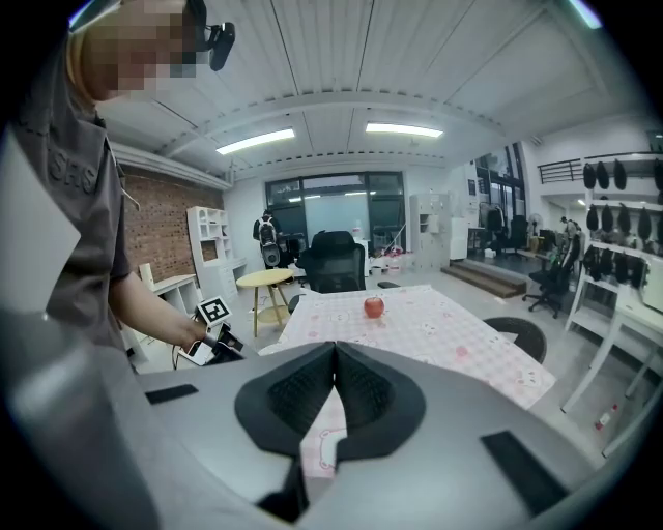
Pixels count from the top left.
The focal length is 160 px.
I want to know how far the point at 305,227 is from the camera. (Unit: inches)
The camera is 154 in from the point at 305,227.
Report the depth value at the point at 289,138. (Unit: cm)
Roughly 230 cm from the viewpoint.
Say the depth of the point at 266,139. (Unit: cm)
That's 174 cm.
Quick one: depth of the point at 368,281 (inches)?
Around 129 in.
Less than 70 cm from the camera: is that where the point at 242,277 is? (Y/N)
N
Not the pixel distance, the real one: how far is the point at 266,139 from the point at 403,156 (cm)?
Looks like 315 cm.
